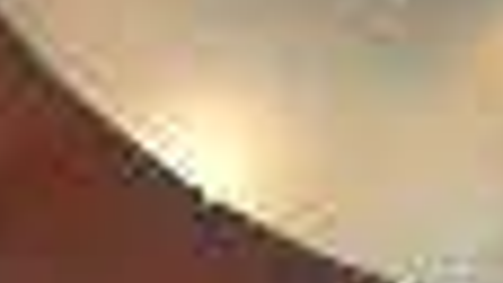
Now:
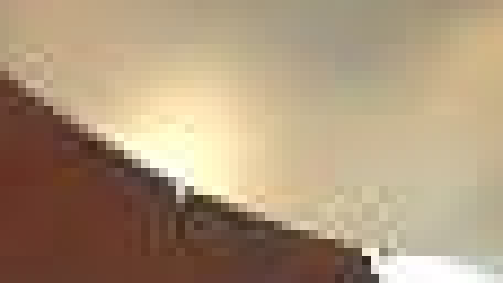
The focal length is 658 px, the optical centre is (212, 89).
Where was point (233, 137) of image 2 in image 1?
[275, 155]
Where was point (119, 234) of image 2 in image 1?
[140, 236]
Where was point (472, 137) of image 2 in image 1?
out of view
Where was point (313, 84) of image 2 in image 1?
[353, 105]
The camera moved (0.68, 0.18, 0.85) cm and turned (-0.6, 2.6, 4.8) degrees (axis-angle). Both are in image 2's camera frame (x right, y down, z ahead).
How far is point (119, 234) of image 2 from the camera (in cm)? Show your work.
Same point in image 1: (140, 236)
Lens distortion: small
Corrected for the turn = (140, 236) rotated by (0.6, -2.6, -4.8) degrees = (122, 236)
Shift in x = 122 − 119 = 3 px, too small to triangulate
Depth ≈ 132.5 cm
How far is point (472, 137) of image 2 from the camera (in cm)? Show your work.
Same point in image 1: out of view, so can't triangulate
Depth ≈ 31.9 cm
